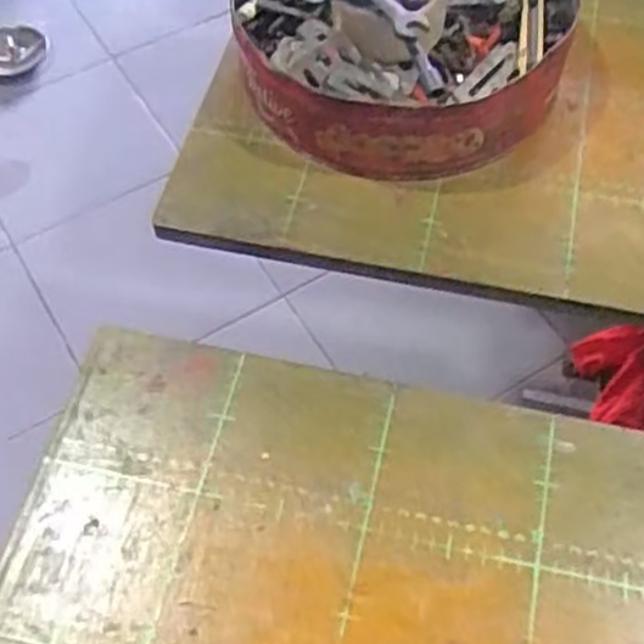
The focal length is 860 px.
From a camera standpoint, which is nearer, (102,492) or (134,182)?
(102,492)

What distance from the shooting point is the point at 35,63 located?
1905 millimetres

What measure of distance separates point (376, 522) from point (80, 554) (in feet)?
0.57

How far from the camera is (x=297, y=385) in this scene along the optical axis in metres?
0.56

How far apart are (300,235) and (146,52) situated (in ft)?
5.31

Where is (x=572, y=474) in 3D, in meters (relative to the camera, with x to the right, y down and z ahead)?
(0.153, 0.093, 0.519)

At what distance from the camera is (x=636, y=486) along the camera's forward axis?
20.14 inches

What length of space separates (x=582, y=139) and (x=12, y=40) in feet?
5.21

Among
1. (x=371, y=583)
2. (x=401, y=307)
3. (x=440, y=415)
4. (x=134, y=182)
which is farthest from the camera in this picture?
(x=134, y=182)

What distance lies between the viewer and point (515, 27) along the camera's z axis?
0.68 metres

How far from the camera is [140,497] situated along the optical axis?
0.52 meters

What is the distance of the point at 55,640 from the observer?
1.580 ft

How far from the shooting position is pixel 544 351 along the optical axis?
4.861ft

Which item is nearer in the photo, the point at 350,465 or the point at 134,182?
the point at 350,465

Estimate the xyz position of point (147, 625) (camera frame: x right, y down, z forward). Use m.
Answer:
(-0.097, 0.169, 0.485)

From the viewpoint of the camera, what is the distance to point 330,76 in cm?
60.8

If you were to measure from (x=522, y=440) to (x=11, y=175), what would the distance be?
147.6 centimetres

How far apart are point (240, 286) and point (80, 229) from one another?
1.109 ft

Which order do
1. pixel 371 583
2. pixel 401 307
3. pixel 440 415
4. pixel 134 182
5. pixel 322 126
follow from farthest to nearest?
pixel 134 182 → pixel 401 307 → pixel 322 126 → pixel 440 415 → pixel 371 583

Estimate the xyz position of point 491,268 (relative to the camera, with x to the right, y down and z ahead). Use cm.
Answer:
(11.9, -3.8, 59.8)

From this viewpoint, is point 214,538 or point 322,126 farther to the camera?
point 322,126

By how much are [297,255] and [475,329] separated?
946 millimetres

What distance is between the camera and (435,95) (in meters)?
0.59
